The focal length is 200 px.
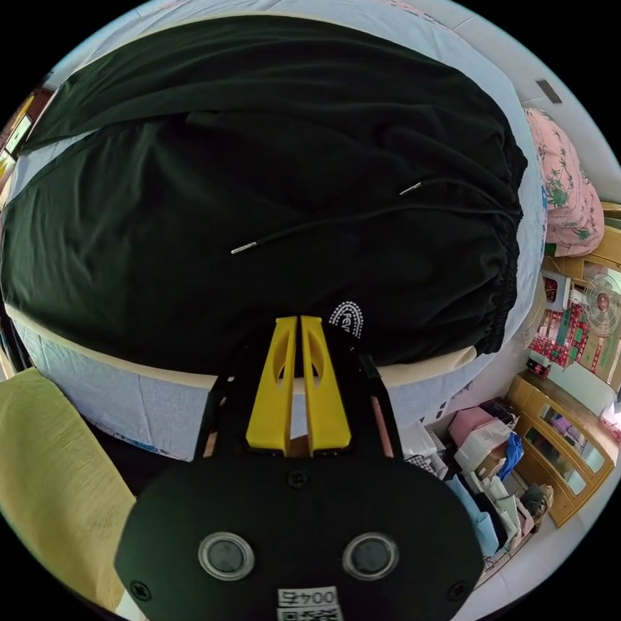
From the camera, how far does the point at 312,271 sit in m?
0.148

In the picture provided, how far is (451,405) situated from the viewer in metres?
1.227

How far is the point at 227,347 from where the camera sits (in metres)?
0.155

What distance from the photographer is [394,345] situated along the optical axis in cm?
16.3

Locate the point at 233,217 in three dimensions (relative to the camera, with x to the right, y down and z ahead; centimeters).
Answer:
(-5.5, -6.9, 13.1)

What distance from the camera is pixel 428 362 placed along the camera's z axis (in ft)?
0.531

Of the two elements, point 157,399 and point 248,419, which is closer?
point 248,419

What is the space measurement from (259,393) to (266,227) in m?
0.113

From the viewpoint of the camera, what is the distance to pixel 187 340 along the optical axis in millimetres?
150

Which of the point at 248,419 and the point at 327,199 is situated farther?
the point at 327,199

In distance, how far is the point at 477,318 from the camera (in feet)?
0.535

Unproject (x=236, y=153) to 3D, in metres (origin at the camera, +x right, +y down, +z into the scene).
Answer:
(-0.053, -0.119, 0.117)

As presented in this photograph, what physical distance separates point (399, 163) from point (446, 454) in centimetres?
190.0

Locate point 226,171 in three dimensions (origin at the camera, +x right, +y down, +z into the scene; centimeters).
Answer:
(-6.0, -10.5, 12.0)

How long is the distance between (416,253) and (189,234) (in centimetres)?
18.2

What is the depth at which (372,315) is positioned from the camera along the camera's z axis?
16.2 centimetres

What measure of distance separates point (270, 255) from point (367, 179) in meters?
0.093

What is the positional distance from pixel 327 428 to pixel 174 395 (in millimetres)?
192

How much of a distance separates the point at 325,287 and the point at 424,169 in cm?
13.4

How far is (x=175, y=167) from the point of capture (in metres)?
0.111
